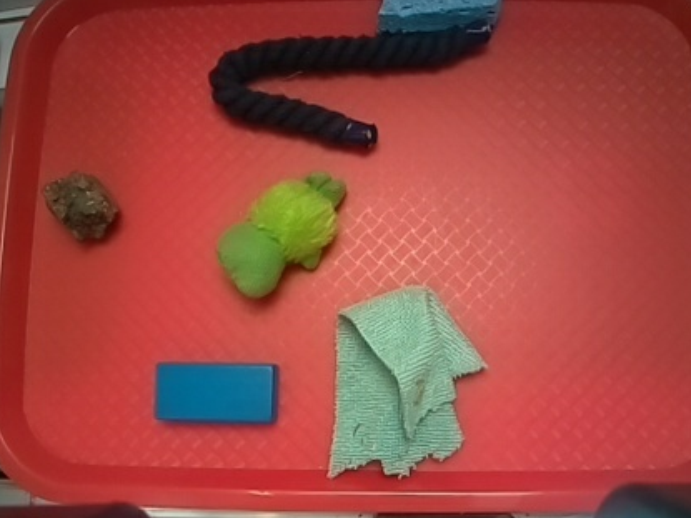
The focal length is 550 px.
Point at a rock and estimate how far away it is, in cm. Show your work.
Location: (79, 204)
Edges: (56, 179), (108, 231)
Span in pixels = √((108 − 56)² + (231 − 179)²) = 74 px
Actual span ≈ 3.7 cm
Distance from the camera = focal length × actual span / span in pixels = 550 × 3.7 / 74 = 27.5 cm
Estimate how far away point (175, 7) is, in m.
0.317
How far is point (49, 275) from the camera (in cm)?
30.4
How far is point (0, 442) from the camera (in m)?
0.284
